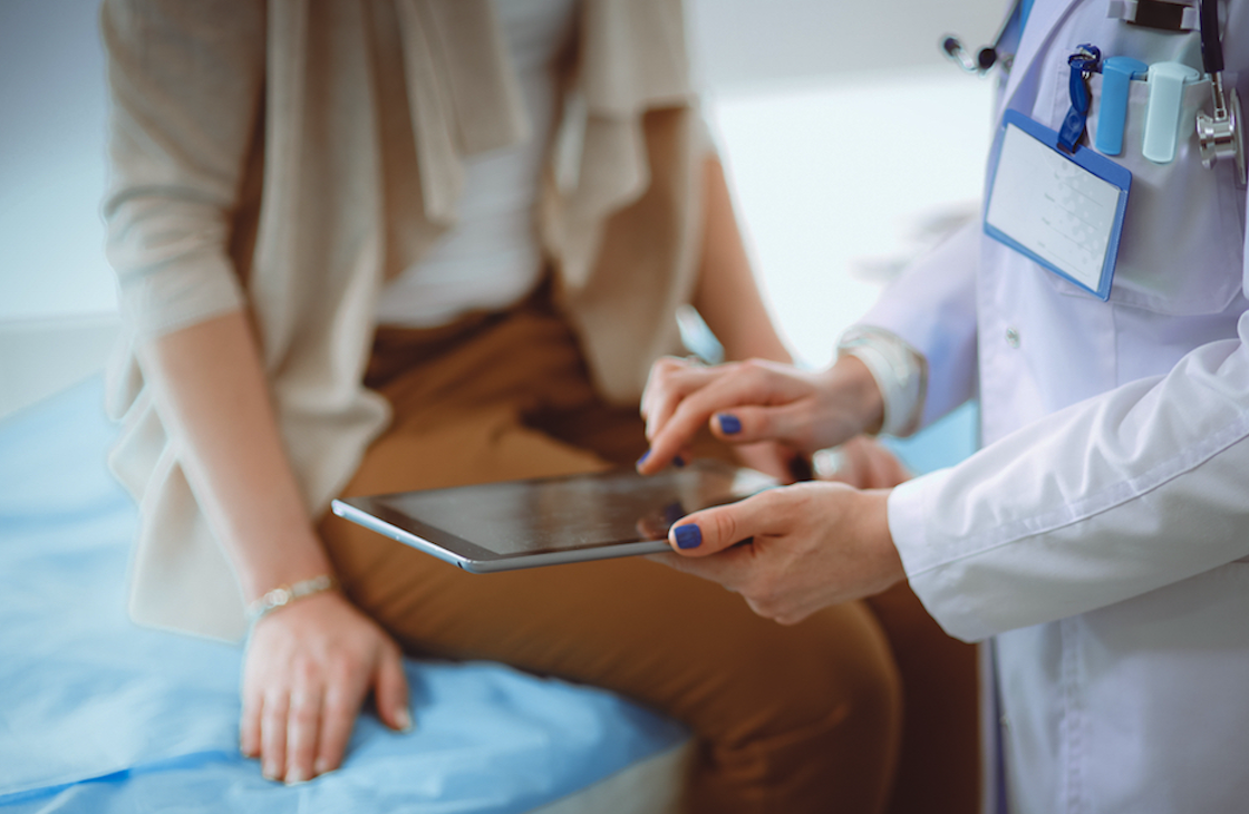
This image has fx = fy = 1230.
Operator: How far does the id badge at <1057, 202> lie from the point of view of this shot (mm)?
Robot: 627mm
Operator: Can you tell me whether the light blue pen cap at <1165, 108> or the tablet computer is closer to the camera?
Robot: the light blue pen cap
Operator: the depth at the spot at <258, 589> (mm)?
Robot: 746mm
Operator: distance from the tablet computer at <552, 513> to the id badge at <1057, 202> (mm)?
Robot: 309mm
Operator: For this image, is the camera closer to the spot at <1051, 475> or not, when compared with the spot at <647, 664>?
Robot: yes
